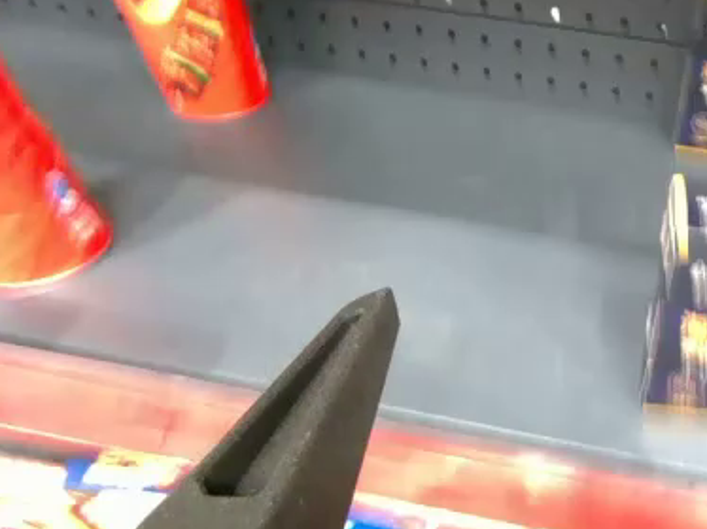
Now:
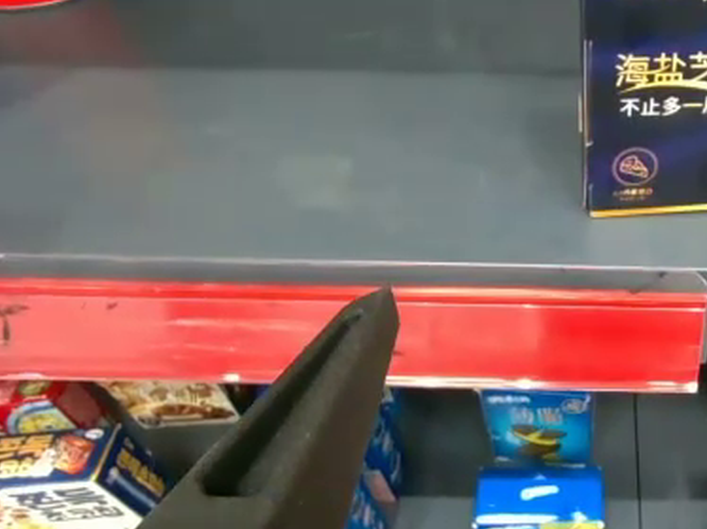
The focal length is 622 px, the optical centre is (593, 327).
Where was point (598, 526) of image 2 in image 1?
out of view
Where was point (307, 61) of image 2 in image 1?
[429, 204]
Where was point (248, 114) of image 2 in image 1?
[377, 253]
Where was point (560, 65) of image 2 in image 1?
[641, 240]
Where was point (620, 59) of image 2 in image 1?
[687, 313]
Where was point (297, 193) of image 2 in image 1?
[408, 341]
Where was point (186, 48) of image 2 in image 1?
[334, 175]
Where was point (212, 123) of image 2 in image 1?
[347, 258]
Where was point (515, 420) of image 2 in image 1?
hidden
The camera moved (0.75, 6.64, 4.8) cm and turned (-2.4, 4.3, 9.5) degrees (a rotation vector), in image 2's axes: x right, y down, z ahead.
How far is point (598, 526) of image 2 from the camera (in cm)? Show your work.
Match in image 1: out of view, so can't triangulate
Depth by eye ≈ 46.3 cm
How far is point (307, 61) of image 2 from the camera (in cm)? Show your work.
Match in image 1: (429, 204)
Lens distortion: small
Without the rotation = (429, 204) rotated by (2.4, -4.3, -9.5) degrees = (355, 207)
Parallax in y = 207 - 61 = 146 px
Pixels from centre = 207 - 327 = -120 px
Depth = (focal length * move down - pixels from centre * move ahead) / parallax = (622 * 6.64 - (-120) * 4.8) / 146 = (4130.08 - (-576)) / 146 = 4706.08 / 146 = 32.2 cm
